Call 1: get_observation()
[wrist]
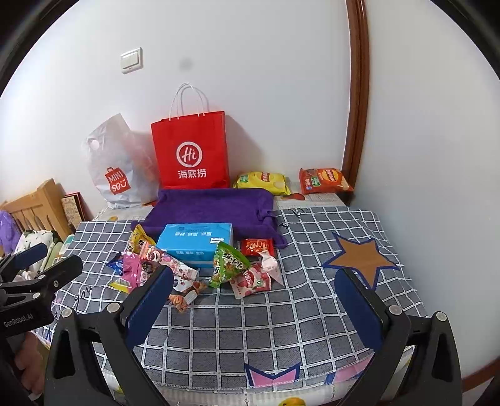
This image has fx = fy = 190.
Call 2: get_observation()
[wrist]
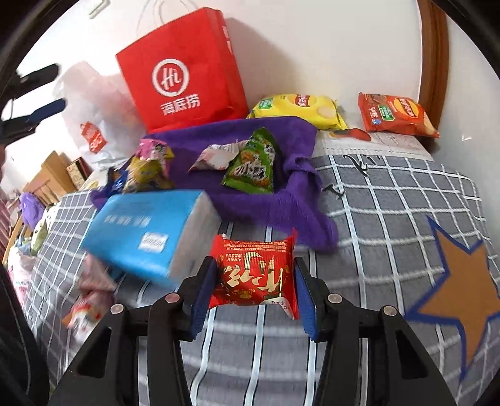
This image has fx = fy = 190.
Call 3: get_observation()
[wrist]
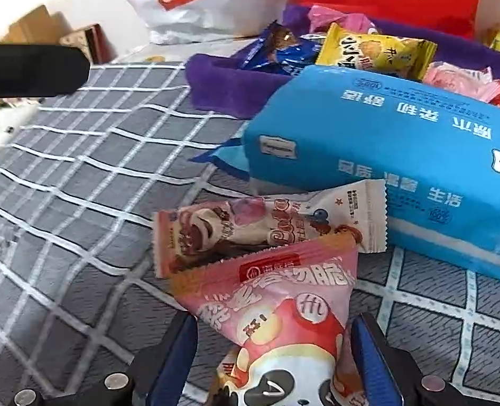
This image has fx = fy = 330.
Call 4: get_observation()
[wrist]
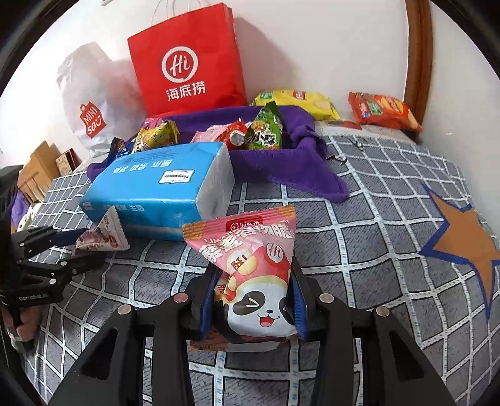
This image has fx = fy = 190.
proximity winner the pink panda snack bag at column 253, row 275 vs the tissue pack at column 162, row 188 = The pink panda snack bag.
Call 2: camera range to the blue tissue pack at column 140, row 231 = 147 mm.
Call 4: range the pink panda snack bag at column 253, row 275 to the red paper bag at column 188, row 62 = 407 mm.
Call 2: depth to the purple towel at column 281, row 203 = 173 mm.
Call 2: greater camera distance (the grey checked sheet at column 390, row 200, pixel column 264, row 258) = The grey checked sheet at column 390, row 200.
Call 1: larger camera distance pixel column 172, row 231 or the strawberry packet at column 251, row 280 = Pixel column 172, row 231.
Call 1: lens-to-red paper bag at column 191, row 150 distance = 548 mm.
